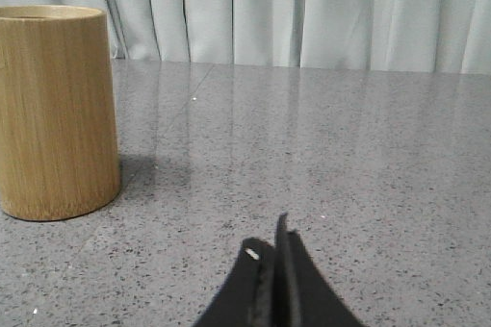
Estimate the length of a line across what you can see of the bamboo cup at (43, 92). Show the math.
Actual size ≈ 15.0 cm
Endpoints: (35, 6), (56, 219)
Size in pixels = √((56 - 35)² + (219 - 6)²) = 214 px
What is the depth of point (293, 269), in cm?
9.4
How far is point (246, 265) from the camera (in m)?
0.097
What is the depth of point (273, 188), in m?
0.367
